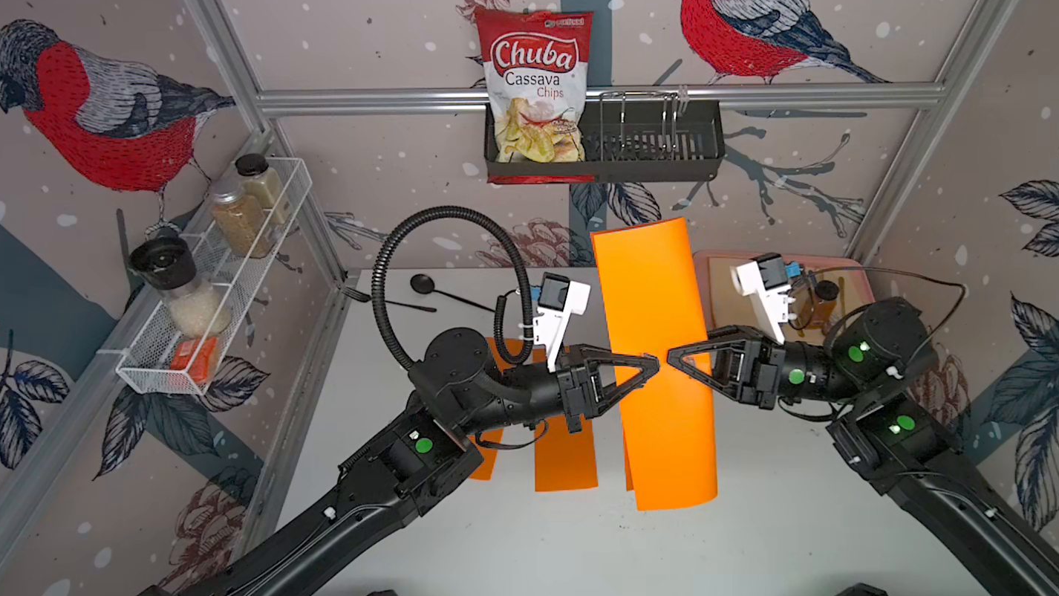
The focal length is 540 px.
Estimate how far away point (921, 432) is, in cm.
50.4
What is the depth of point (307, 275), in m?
1.164
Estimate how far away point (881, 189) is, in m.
1.110
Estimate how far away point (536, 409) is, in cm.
52.4
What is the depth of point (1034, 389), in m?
0.798
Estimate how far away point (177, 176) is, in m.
0.788
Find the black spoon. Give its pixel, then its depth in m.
(421, 284), 1.189 m
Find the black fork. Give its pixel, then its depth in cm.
(358, 295), 120.0 cm
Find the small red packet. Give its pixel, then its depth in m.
(200, 360), 0.667 m
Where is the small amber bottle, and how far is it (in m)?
(826, 291), 1.077 m
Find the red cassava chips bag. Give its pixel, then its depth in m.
(536, 64), 0.830 m
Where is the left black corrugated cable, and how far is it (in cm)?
(378, 260), 42.0 cm
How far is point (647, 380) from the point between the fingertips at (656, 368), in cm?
1.6
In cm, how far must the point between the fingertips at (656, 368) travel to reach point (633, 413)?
5.4
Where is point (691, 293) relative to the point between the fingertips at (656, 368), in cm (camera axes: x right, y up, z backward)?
3.2, 7.6, 1.8
